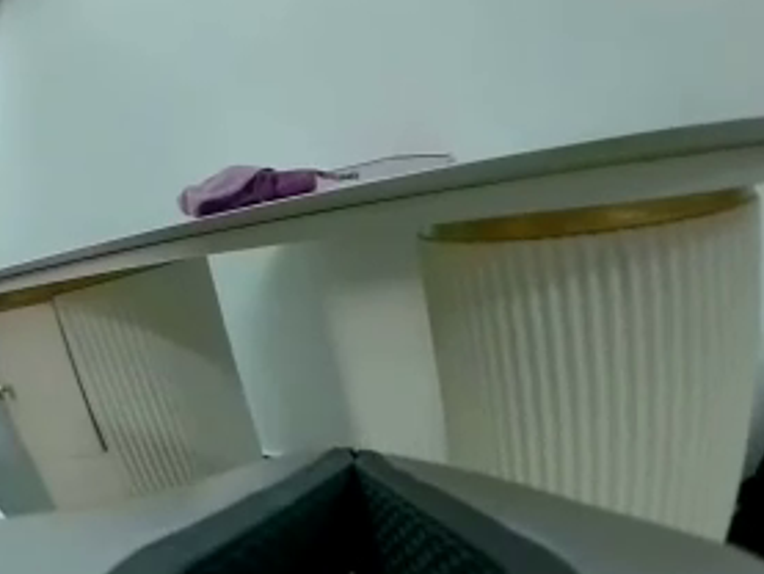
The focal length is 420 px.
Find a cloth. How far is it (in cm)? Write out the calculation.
Pixel: (244, 186)
Opposite edges: (179, 200), (313, 169)
Size in the image = √((313 - 179)² + (200 - 169)²) = 138 px
Actual size ≈ 12.9 cm
Depth = focal length · actual size / size in the image = 420 · 12.9 / 138 = 39.3 cm
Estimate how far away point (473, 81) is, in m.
0.597
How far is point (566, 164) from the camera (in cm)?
14.2
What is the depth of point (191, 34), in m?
0.847
